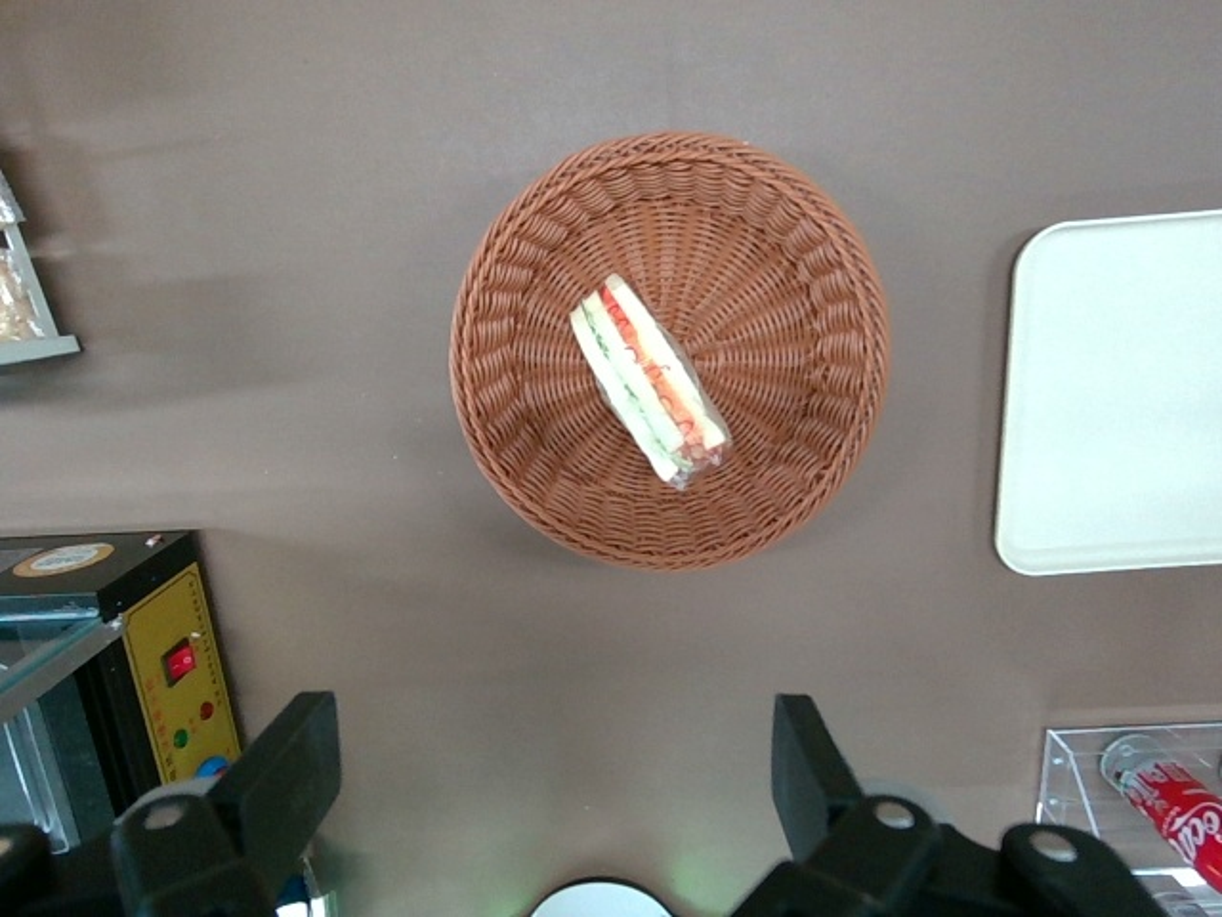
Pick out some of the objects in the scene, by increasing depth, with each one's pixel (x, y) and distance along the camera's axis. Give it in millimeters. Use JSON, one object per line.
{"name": "wrapped sandwich", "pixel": [644, 377], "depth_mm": 467}
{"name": "black and yellow machine", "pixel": [113, 690], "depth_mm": 488}
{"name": "brown wicker basket", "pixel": [774, 297], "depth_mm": 523}
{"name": "clear plastic package", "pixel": [18, 314], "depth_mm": 534}
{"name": "red soda bottle", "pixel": [1182, 810], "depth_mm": 553}
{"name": "white tray", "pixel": [1112, 459], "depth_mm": 561}
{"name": "clear plastic container", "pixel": [1074, 788], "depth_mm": 645}

